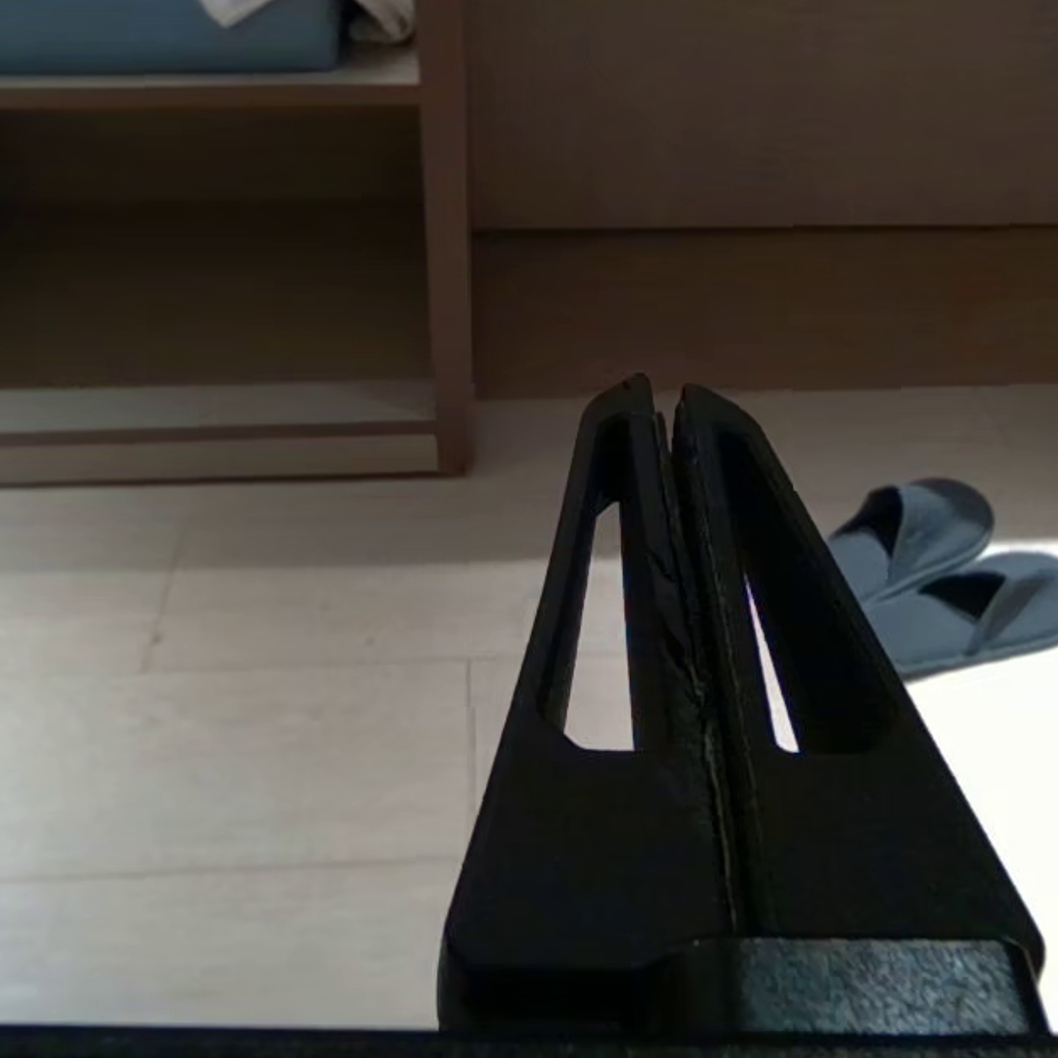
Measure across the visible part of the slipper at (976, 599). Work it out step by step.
True size ≈ 9.0 cm
Endpoints: (968, 565), (992, 660)
Size in the image = √((992 − 968)² + (660 − 565)²) = 98 px
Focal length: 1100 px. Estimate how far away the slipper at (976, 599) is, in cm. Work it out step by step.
Distance from the camera = focal length × true size / size in the image = 1100 × 9.0 / 98 = 101.0 cm
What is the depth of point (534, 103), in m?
1.45
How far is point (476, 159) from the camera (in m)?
1.49
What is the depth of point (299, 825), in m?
0.85
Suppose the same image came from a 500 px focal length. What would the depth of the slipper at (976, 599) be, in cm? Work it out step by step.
Distance from the camera = focal length × true size / size in the image = 500 × 9.0 / 98 = 45.9 cm
